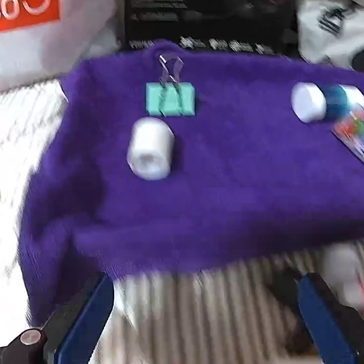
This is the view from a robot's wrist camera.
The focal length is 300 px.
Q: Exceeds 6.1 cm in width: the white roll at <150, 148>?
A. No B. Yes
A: A.
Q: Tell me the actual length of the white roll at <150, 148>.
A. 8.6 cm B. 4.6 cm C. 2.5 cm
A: B.
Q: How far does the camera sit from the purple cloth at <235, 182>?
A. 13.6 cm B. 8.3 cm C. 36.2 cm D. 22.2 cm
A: D.
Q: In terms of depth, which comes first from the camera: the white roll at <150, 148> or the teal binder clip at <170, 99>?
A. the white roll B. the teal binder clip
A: A.
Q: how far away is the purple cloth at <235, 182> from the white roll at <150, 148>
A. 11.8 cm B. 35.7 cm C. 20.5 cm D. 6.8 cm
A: D.
